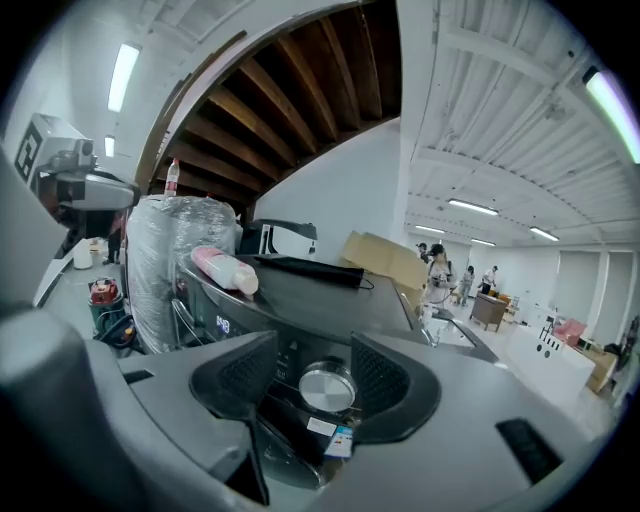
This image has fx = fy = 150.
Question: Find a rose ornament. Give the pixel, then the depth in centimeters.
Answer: This photo doesn't show any rose ornament.

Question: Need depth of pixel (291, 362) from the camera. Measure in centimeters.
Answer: 15.9 cm.

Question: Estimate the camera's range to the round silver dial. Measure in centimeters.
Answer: 12.8 cm.

